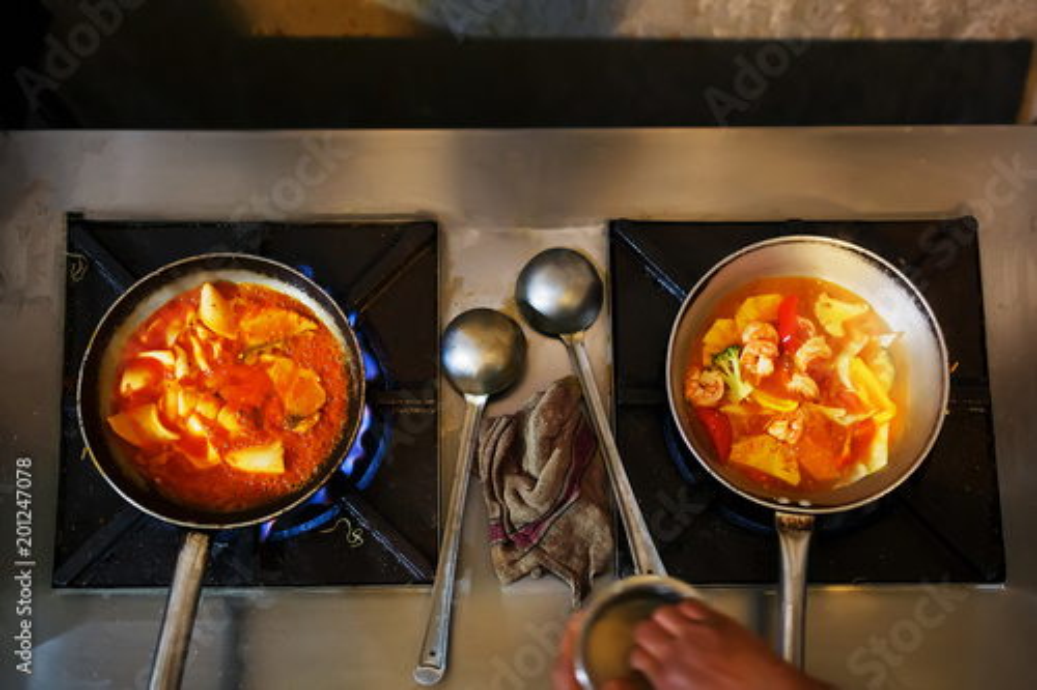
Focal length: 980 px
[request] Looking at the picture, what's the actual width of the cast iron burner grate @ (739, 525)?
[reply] Around 42.0 centimeters, I'd say.
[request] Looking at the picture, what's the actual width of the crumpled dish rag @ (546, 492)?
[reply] Around 12.3 centimeters, I'd say.
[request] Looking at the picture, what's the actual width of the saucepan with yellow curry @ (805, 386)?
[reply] Around 27.6 centimeters, I'd say.
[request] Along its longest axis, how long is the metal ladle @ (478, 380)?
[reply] I'd say 38.2 centimeters.
